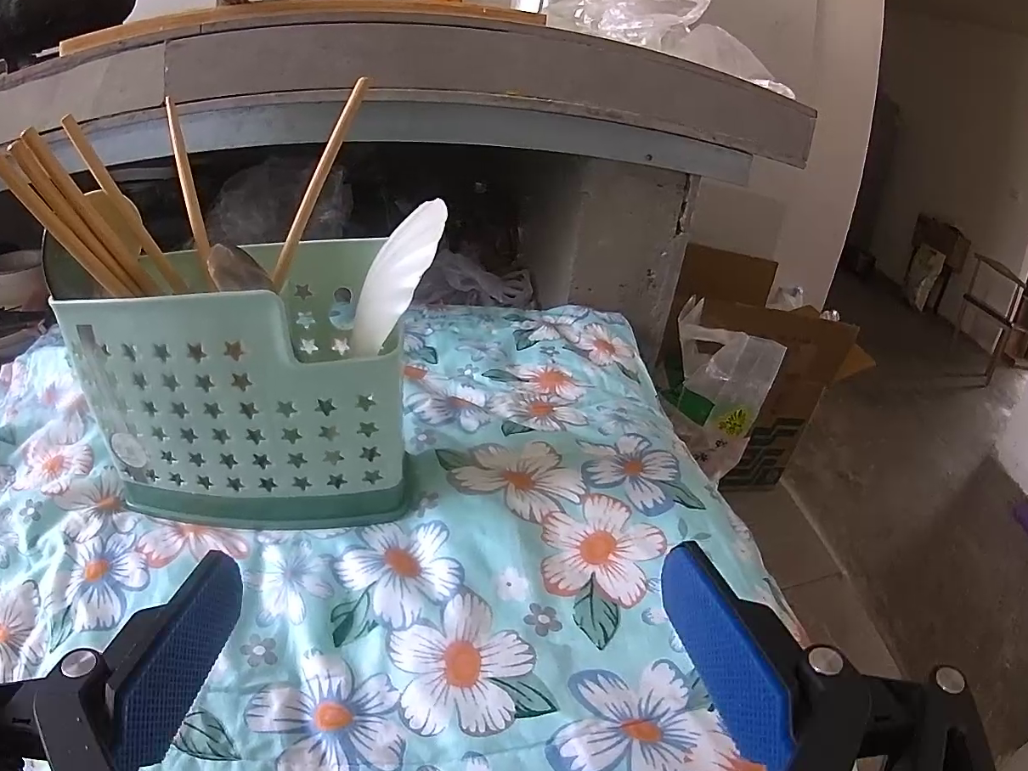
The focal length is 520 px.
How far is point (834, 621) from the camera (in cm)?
78.6
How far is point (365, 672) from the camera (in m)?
0.212
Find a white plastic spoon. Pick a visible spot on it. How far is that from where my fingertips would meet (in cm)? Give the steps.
Where the fingertips would meet: at (451, 552), depth: about 12.9 cm
White plastic spoon: at (399, 273), depth: about 20.9 cm
Forward = object depth - fingertip depth = 20.9 - 12.9 = 8.0 cm
Right of the fingertips: about -2.1 cm
Down from the fingertips: about -9.2 cm
Total distance = sqrt(forward^2 + right^2 + down^2) = sqrt(8.0^2 + (-2.1)^2 + (-9.2)^2) = 12.4 cm
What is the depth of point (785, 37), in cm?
74.6
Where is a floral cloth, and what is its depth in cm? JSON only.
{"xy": [496, 655], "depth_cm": 21.5}
